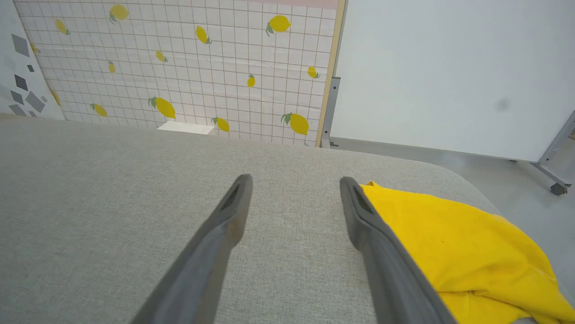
Estimate the camera's range to the garment at (449, 233). Give it in m. No need to be exact. Just the number.
Answer:
0.25
What is the depth value of the surface at (105, 96), in m? No need to be exact. Just the number.
Answer:
0.96
Depth estimate for the surface at (348, 253), please. Give it in m. No need to be exact. Just the number.
Answer:
0.24
Please report the distance between the lens and the surface at (45, 155). Give it in m. No need to be exact. Just the number.
Answer:
0.34
Checking: how far is the surface at (55, 186) from my camera right now, in m? No need to be exact. Just the number.
Answer:
0.28
What's the depth of the surface at (52, 64) in this frame, in m? No need to be exact. Just the number.
Answer:
0.90
I need to know which is nearer the camera, the surface at (352, 55) or the surface at (132, 252).
Answer:
surface at (132, 252)
